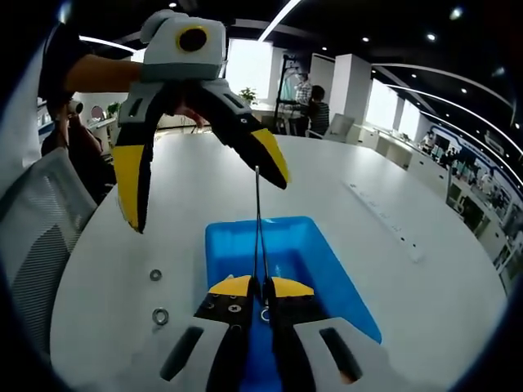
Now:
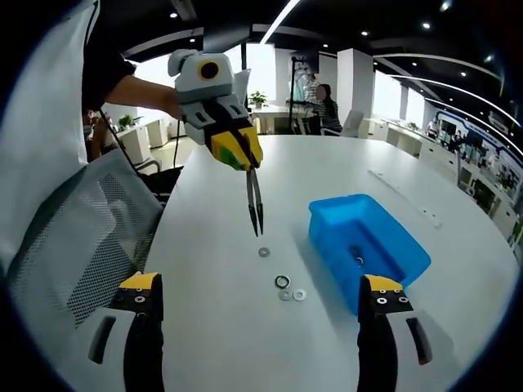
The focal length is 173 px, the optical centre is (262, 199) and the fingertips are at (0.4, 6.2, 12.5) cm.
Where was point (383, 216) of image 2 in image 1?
[323, 249]
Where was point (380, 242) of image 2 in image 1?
[315, 284]
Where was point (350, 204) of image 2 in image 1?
[278, 230]
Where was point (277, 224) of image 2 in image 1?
[184, 243]
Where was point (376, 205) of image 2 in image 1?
[317, 233]
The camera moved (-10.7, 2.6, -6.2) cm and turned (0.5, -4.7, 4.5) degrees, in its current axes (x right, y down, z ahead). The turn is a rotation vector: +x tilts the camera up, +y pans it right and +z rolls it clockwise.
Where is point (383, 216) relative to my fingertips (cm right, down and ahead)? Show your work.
Match in image 1: (323, 249)
Lens distortion: too large to triangulate
Estimated depth ≈ 22.3 cm
Right of the camera ≈ 19.0 cm
Down from the camera ≈ 2.6 cm
Offset = (right, down, depth) − fingertips = (19.0, 2.6, 22.3) − (0.4, 6.2, 12.5) = (18.6, -3.6, 9.8) cm
Is that point where the fingertips would close? no
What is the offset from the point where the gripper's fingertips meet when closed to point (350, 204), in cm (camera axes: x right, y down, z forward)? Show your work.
Match in image 1: (278, 230)
Lens distortion: too large to triangulate
Estimated depth ≈ 25.7 cm
Right of the camera ≈ 14.3 cm
Down from the camera ≈ 0.8 cm
Offset = (right, down, depth) − fingertips = (14.3, 0.8, 25.7) − (0.4, 6.2, 12.5) = (13.9, -5.4, 13.2) cm
Is that point where the fingertips would close? no
